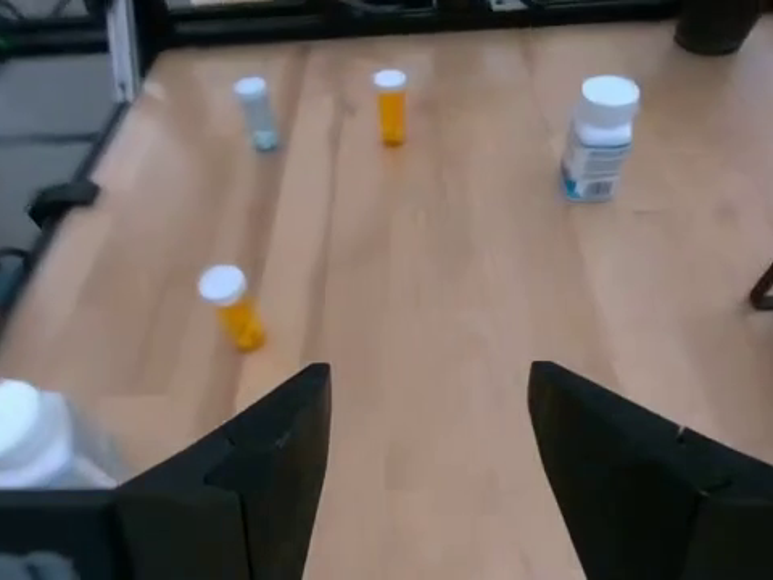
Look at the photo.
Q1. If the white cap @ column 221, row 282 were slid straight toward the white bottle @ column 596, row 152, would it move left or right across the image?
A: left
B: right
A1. B

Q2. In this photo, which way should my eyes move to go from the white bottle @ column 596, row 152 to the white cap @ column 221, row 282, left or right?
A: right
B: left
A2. B

